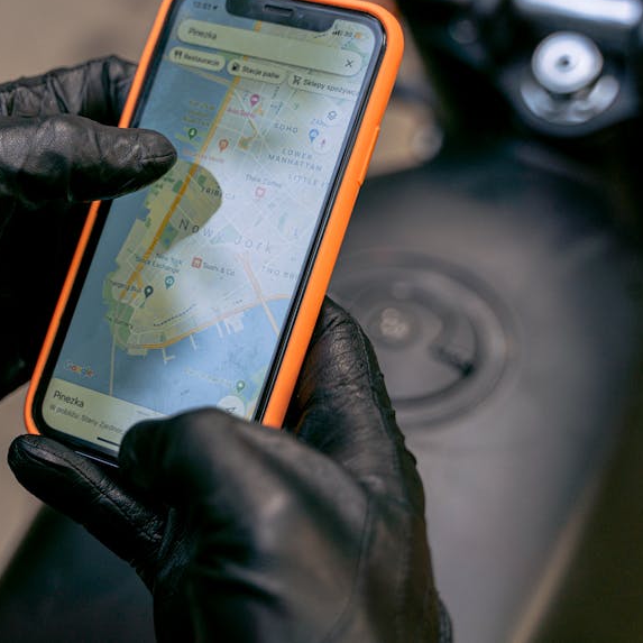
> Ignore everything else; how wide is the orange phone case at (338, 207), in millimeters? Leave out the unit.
78
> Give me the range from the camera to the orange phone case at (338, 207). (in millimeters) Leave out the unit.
439
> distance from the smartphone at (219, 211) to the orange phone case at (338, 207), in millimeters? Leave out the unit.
39
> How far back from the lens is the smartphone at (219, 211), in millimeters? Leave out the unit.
453
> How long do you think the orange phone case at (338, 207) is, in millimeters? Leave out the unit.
167
